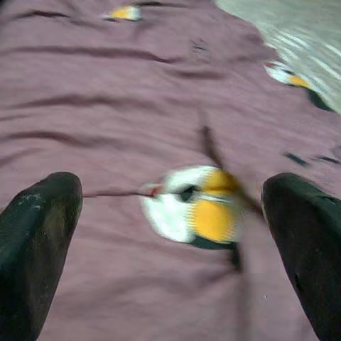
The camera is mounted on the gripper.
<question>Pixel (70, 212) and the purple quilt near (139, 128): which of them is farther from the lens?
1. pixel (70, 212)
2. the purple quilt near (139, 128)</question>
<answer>2. the purple quilt near (139, 128)</answer>
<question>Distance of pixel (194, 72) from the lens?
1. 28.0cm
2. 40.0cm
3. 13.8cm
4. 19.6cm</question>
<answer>2. 40.0cm</answer>
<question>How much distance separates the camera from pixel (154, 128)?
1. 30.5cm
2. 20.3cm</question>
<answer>1. 30.5cm</answer>
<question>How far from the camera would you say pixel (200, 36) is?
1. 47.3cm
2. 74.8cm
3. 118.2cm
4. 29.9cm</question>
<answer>1. 47.3cm</answer>
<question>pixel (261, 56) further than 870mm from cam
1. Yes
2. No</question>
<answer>2. No</answer>
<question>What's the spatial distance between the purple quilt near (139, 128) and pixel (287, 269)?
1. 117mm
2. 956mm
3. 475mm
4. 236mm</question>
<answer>4. 236mm</answer>
